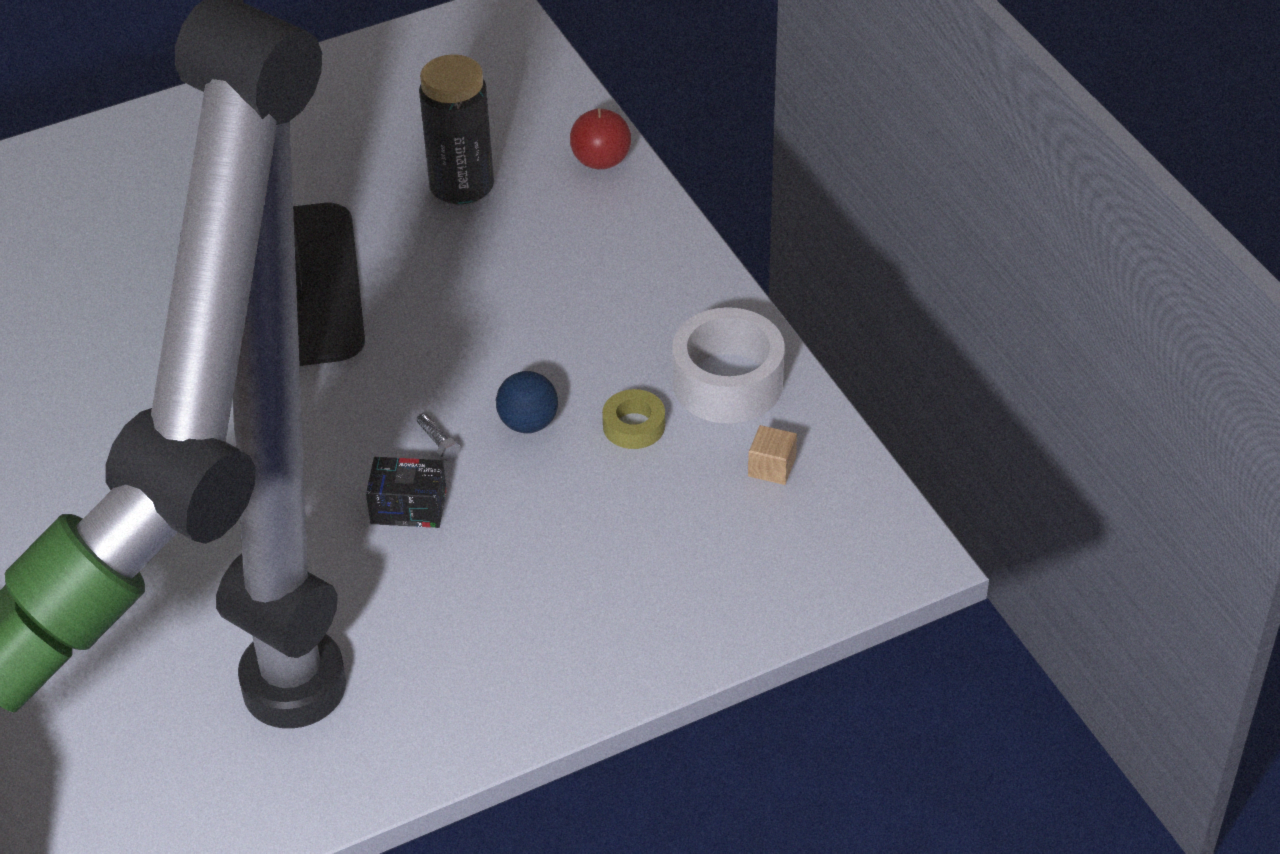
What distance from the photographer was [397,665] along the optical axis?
1.98 m

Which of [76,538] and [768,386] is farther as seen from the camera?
[768,386]

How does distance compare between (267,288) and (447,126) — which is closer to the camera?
(267,288)

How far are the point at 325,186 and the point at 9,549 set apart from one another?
1.743 feet

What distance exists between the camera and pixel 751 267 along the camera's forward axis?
10.827 feet

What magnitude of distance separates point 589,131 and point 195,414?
0.93m

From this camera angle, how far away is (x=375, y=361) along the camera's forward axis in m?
2.23

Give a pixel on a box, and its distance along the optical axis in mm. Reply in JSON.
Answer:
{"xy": [406, 492], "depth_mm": 2058}

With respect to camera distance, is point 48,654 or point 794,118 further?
point 794,118

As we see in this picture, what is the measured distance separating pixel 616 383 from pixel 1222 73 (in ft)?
5.62

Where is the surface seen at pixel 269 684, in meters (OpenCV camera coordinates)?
(-0.301, 0.210, 1.928)

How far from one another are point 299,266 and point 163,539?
2.587 feet

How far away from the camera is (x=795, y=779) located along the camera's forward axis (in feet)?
8.90

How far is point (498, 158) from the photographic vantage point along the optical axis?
2.42 m

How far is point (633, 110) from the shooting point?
11.608 feet

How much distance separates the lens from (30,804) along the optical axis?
6.212 feet

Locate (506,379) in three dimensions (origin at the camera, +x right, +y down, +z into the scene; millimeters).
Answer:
(-121, -43, 2141)

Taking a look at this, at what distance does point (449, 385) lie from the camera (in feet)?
7.23
